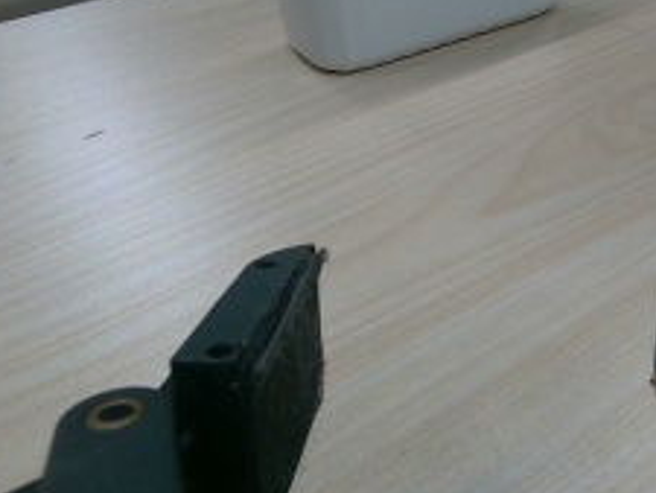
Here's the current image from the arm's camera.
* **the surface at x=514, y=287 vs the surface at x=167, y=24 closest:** the surface at x=514, y=287
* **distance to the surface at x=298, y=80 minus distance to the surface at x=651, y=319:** 0.146 meters
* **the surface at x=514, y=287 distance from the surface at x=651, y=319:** 0.038 meters
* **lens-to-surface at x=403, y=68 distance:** 0.295 meters
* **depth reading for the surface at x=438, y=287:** 0.179 meters
